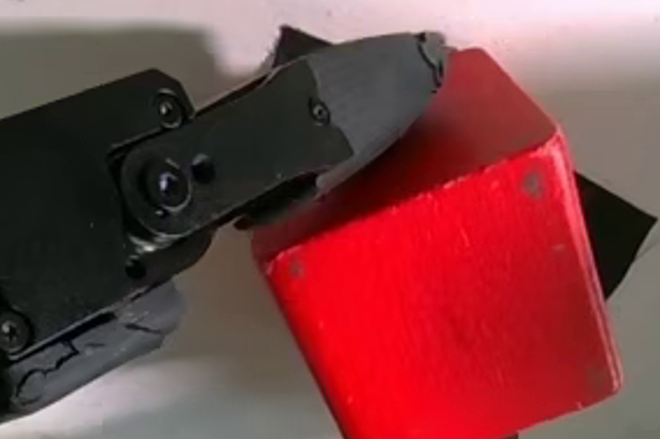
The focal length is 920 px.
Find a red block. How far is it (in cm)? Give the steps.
Position in the image: (440, 293)
Opposite edges: (298, 339), (578, 202)
Size in the image = sqrt((578 - 298)^2 + (339 - 202)^2) = 312 px
Actual size ≈ 4.4 cm
Depth = focal length * actual size / size in the image = 920 * 4.4 / 312 = 13.0 cm
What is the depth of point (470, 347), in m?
0.14
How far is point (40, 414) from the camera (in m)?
0.20
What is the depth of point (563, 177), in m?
0.12
